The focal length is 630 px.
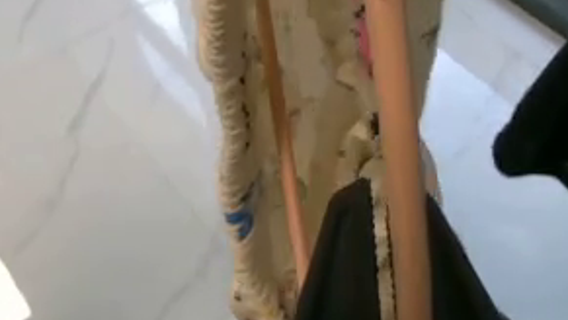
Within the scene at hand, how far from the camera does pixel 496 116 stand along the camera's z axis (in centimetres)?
136.1

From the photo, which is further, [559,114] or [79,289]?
[79,289]

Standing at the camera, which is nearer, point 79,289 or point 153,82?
point 79,289

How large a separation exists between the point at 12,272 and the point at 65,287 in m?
0.11

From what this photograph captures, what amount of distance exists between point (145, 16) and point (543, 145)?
1.36 meters

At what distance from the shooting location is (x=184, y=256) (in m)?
1.24

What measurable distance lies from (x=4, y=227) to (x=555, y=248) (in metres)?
1.08

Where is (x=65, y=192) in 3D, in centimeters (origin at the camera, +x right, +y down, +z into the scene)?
(-45.6, 6.9, 134.5)

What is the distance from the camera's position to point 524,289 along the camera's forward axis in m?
1.11

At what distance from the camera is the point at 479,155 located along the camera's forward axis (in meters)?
1.30

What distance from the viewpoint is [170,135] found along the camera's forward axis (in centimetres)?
143.2

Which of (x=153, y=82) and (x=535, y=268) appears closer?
(x=535, y=268)

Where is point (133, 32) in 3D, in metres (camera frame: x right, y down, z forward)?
(-0.374, -0.318, 1.635)

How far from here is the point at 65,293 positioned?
3.910 ft

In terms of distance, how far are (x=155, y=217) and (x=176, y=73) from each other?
40.0cm

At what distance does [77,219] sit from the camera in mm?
1301

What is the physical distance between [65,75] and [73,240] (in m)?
0.48

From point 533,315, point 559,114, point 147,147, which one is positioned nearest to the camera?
point 559,114

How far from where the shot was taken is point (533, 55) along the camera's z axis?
4.789 ft

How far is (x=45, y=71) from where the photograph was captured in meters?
1.57

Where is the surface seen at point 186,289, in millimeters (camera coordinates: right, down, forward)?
(-185, 248, 1196)

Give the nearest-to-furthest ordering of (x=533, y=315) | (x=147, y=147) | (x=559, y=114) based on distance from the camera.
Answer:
(x=559, y=114), (x=533, y=315), (x=147, y=147)

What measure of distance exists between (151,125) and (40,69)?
1.122 ft
